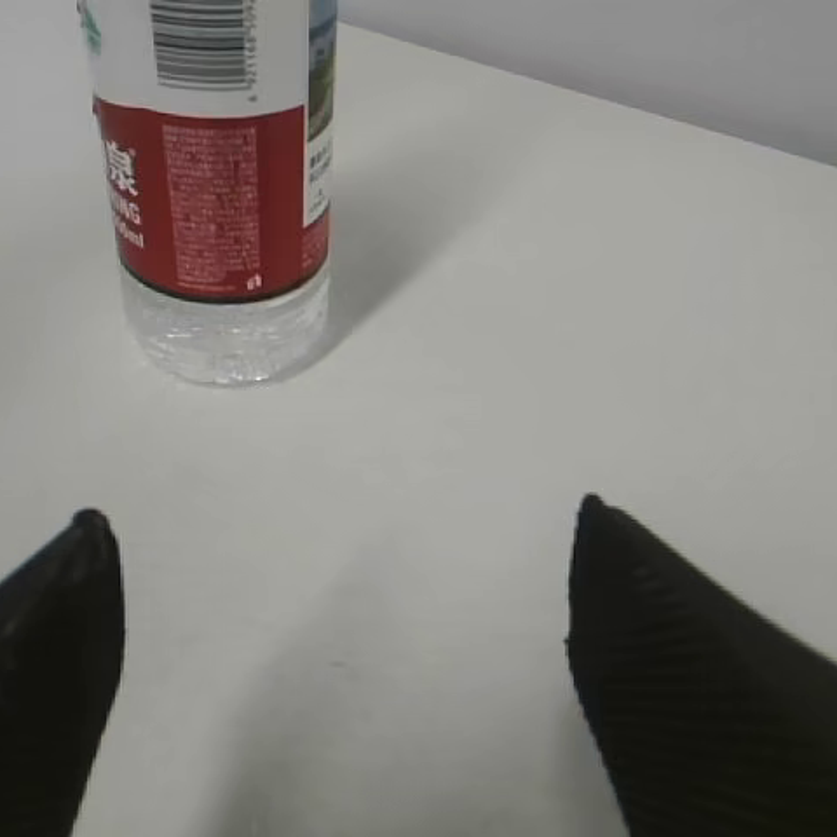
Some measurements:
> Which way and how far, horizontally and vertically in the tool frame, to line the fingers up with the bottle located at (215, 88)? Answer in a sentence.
The alignment correction needed for the bottle located at (215, 88) in the tool frame is 2.7 centimetres to the left and 5.5 centimetres up.
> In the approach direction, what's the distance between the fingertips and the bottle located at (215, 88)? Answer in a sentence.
The approach-axis offset between the TCP and the bottle located at (215, 88) is 10.3 centimetres.
